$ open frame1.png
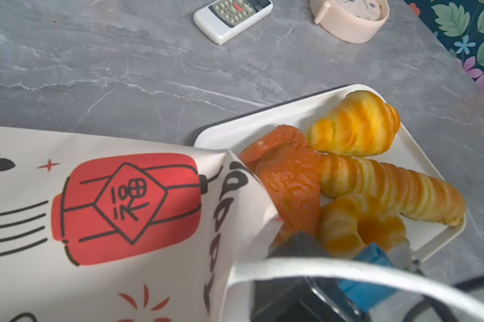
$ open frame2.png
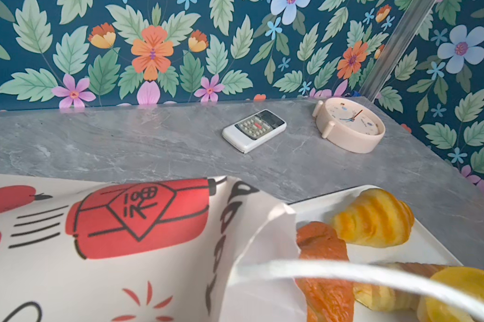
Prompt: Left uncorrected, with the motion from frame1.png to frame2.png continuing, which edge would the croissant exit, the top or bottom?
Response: Bottom

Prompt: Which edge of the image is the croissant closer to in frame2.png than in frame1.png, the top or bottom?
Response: Bottom

